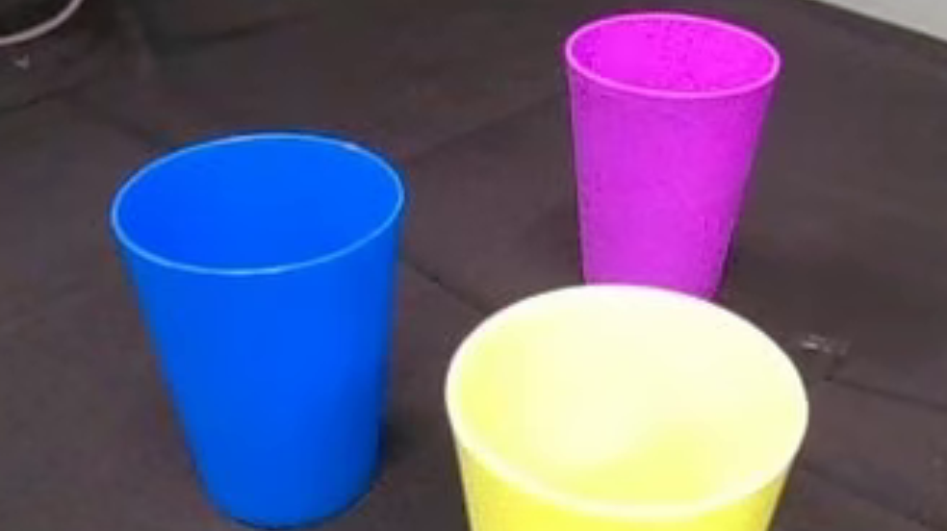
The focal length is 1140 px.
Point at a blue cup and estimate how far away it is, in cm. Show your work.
Position in the image: (255, 238)
Edge pixels: (233, 137), (358, 494)
Size in pixels = √((358 − 233)² + (494 − 137)²) = 378 px
Real size ≈ 9.3 cm
Depth = focal length × real size / size in pixels = 1140 × 9.3 / 378 = 28.0 cm
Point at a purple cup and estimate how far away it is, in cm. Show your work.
Position in the image: (674, 186)
Edge pixels: (574, 139), (752, 163)
Size in pixels = √((752 − 574)² + (163 − 139)²) = 180 px
Real size ≈ 5.3 cm
Depth = focal length × real size / size in pixels = 1140 × 5.3 / 180 = 33.6 cm
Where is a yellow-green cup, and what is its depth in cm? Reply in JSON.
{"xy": [627, 419], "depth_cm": 23.5}
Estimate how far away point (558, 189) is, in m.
0.430
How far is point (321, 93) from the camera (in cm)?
49.2
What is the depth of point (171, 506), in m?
0.282
